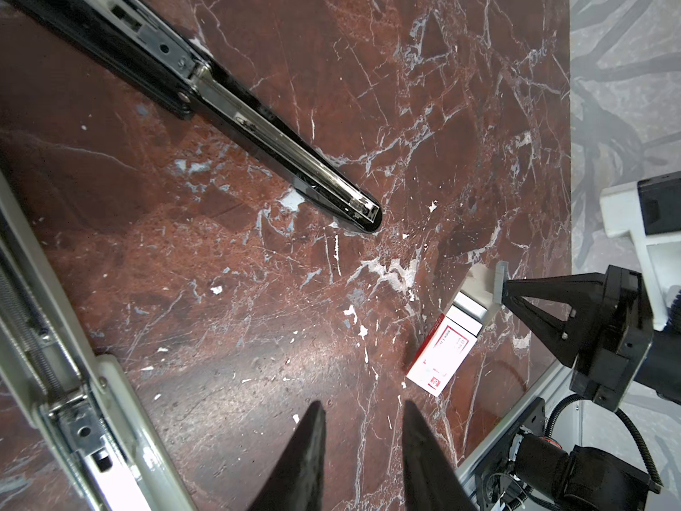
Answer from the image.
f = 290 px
### Estimate the camera's range to point (670, 54). [mm]
411 millimetres

### Is the tray at (327, 177) more than 420 millimetres from where the picture was taken? Yes or no?
no

### Of point (316, 204) and the black stapler at (265, 132), which sits deeper in the scene?
point (316, 204)

### distance from camera to point (330, 105), in mm?
226 millimetres

